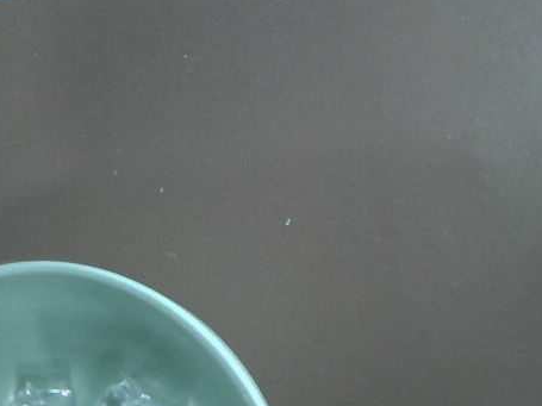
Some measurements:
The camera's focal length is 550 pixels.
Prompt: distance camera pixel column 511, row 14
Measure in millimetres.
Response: That's 208 millimetres.

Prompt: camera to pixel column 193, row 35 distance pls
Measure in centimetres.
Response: The camera is 20.9 centimetres from pixel column 193, row 35.

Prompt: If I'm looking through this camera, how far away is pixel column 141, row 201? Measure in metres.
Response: Close to 0.207 metres.

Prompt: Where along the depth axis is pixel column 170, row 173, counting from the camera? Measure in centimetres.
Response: The camera is 20.7 centimetres from pixel column 170, row 173.

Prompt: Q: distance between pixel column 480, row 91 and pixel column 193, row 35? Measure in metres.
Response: It's about 0.109 metres.

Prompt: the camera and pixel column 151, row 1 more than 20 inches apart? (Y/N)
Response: N.

